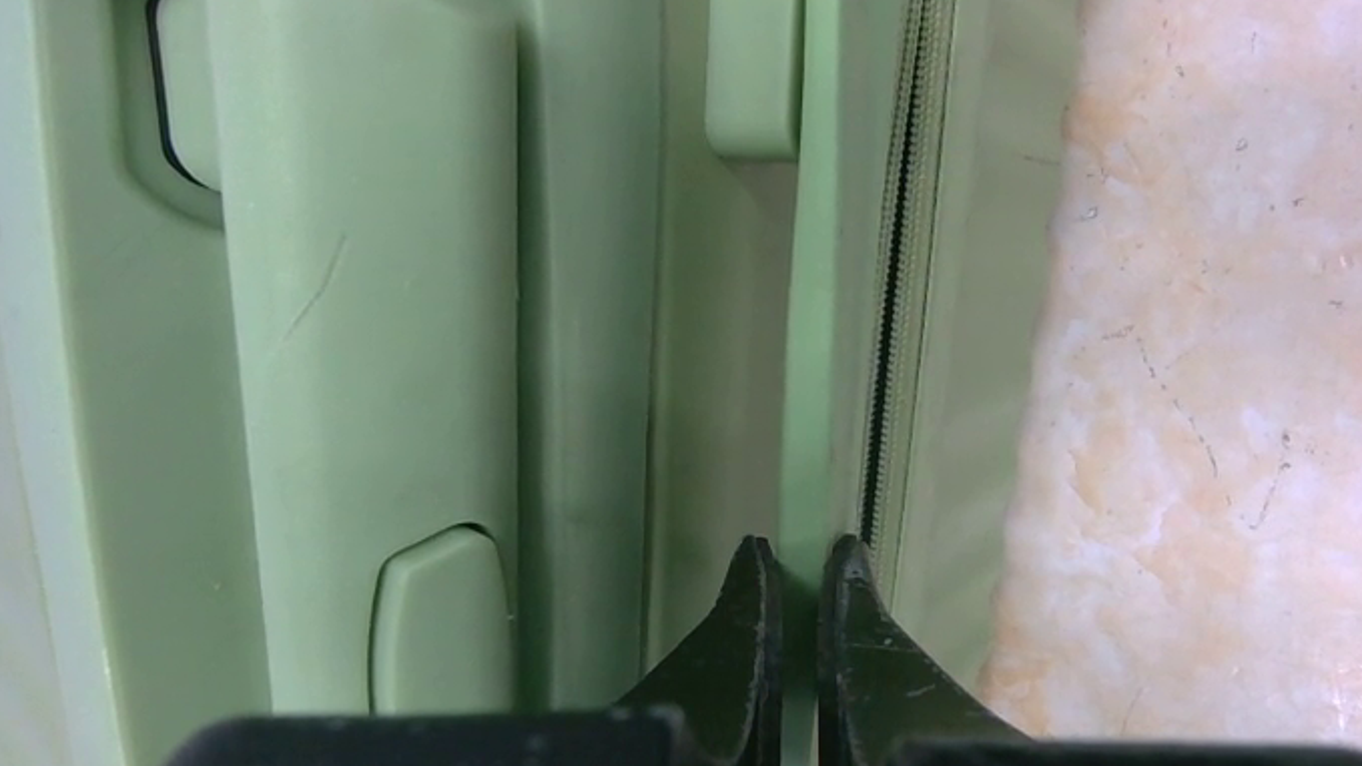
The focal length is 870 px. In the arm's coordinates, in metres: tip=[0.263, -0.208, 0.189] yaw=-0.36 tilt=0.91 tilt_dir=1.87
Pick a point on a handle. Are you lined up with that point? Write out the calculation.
Handle: at (362, 267)
Where the gripper would land if lowered vertically: (1125, 429)
Error right in the picture: about -0.013 m
Error up in the picture: about 0.049 m
Picture right, in the arm's axes = (cos(yaw), sin(yaw)) = (cos(-0.36), sin(-0.36)) = (0.936, -0.352)
Picture up, in the arm's axes = (-sin(yaw), cos(yaw)) = (0.352, 0.936)
Move = error right * picture right + error up * picture up = -0.013 * (0.936, -0.352) + 0.049 * (0.352, 0.936) = (0.005, 0.050) m
Goal = tip + move = (0.263, -0.208) + (0.005, 0.050) = (0.268, -0.158) m
Length of the move = sqrt(0.005^2 + 0.050^2) = 0.050 m
Lined up (within 0.02 m)? 0.050 >= 0.02, so no
